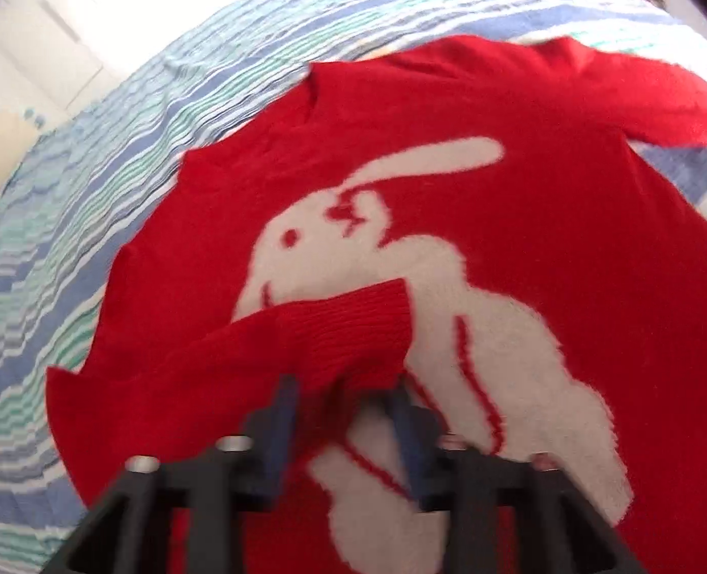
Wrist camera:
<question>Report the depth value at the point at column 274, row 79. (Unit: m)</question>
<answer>That's 0.254 m.</answer>
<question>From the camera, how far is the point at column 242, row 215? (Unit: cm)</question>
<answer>Maybe 17.5 cm.</answer>
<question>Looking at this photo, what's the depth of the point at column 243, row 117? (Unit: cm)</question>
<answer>23.7 cm from the camera.</answer>
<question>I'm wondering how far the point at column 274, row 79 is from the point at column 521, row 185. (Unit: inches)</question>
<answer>approx 10.2 in</answer>
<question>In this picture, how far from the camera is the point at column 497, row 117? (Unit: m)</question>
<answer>Around 0.145 m.</answer>
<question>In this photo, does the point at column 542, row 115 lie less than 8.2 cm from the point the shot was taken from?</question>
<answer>no</answer>
